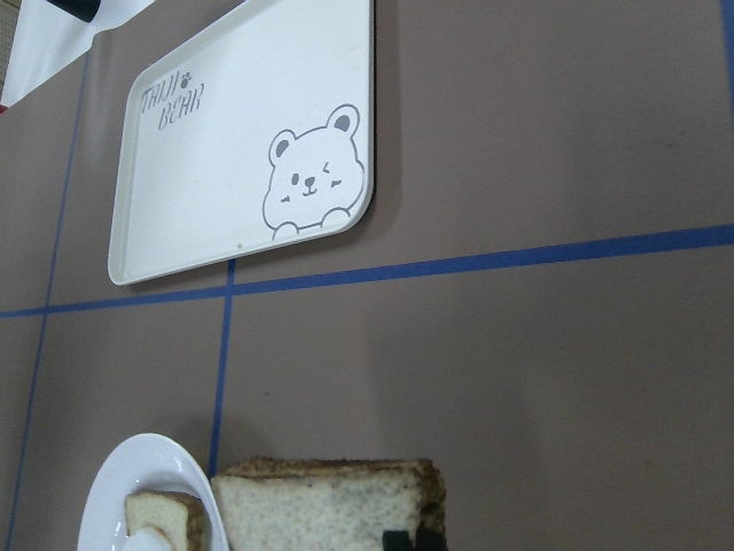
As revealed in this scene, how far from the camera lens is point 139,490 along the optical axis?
1.583 feet

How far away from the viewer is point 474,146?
1.168 ft

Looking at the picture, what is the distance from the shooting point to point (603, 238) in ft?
0.964

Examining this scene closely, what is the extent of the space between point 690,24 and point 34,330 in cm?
81.7

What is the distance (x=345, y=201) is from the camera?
415 millimetres

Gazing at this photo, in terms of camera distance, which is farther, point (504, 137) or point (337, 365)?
point (337, 365)

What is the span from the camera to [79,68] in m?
0.826

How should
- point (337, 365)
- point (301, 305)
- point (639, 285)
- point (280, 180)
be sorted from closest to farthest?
point (639, 285) → point (337, 365) → point (301, 305) → point (280, 180)

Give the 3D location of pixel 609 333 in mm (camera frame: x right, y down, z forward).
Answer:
(129, 32, 283)

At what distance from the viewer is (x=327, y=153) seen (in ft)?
1.439

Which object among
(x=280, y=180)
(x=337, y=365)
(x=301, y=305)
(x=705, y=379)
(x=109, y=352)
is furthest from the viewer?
(x=109, y=352)

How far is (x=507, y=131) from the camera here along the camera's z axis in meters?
0.343

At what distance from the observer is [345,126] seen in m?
0.431

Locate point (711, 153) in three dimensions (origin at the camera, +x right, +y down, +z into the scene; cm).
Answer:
(17.5, -6.1, 26.9)

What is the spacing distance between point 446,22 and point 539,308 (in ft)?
0.738

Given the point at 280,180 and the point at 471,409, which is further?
the point at 280,180

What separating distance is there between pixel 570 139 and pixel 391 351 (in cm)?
17.7

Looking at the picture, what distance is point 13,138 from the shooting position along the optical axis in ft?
3.168

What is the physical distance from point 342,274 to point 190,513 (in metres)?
0.220

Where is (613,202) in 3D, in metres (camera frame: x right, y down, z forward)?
(0.136, -0.040, 0.294)

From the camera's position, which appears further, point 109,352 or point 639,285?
point 109,352

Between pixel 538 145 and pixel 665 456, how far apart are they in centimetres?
18.7

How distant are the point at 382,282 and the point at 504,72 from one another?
0.539 ft
